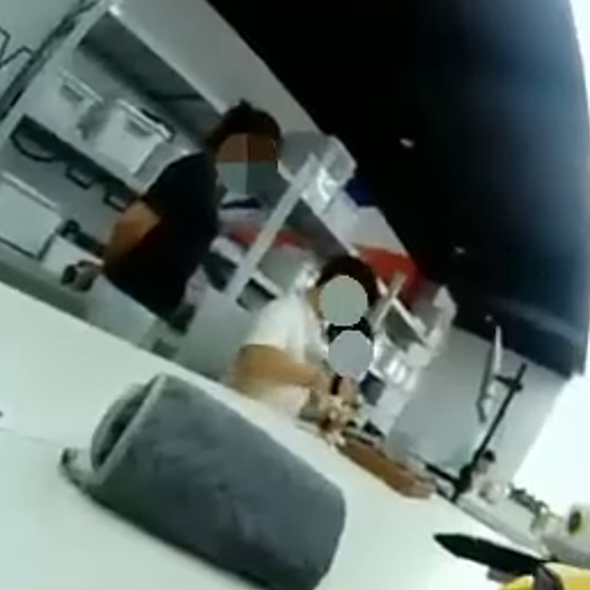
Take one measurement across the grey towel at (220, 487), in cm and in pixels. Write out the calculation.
Physical size ≈ 19.7 cm
Endpoints: (103, 419), (333, 553)
Size in the image = √((333 − 103)² + (553 − 419)²) = 266 px
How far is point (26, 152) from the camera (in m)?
2.193
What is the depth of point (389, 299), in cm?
383.6
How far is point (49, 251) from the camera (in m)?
2.146
